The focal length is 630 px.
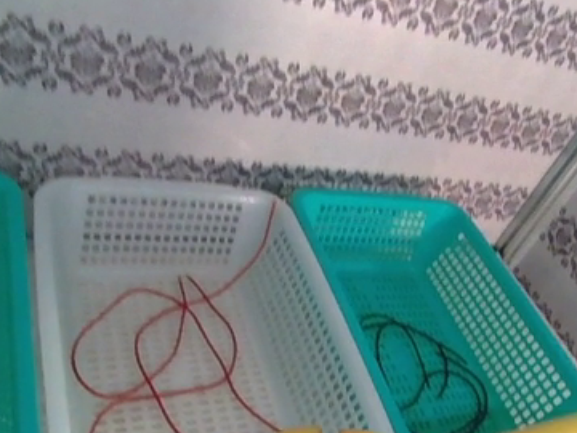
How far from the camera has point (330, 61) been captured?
693mm

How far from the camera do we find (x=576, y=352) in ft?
3.036

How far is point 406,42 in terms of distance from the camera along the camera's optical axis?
27.83 inches

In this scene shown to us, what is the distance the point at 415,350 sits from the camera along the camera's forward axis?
0.745 m

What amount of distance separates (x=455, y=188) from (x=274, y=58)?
376 mm

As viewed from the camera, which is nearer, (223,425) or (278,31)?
(223,425)

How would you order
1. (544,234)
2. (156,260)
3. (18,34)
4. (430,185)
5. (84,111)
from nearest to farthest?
(18,34) → (84,111) → (156,260) → (430,185) → (544,234)

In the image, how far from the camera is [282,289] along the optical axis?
2.188 feet

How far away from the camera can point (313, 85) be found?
708 millimetres

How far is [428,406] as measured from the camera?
2.260 feet

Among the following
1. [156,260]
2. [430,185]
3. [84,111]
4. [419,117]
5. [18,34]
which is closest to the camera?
[18,34]

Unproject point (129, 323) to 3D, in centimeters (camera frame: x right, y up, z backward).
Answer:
(-15.8, -10.7, -63.7)

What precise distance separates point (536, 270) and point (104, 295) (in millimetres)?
683

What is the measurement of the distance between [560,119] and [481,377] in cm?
38.9

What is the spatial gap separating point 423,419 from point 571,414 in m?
0.156

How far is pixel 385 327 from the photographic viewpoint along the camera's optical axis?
0.758 meters

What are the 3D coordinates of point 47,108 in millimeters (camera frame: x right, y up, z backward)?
(-232, 104, -624)

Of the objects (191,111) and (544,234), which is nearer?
(191,111)

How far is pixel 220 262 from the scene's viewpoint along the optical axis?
28.62 inches

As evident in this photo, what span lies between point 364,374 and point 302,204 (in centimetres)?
23.6

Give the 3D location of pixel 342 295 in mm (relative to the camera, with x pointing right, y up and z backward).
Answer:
(54, -79, -626)

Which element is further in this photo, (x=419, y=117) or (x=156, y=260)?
(x=419, y=117)

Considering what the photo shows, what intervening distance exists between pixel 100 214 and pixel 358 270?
33.9 cm
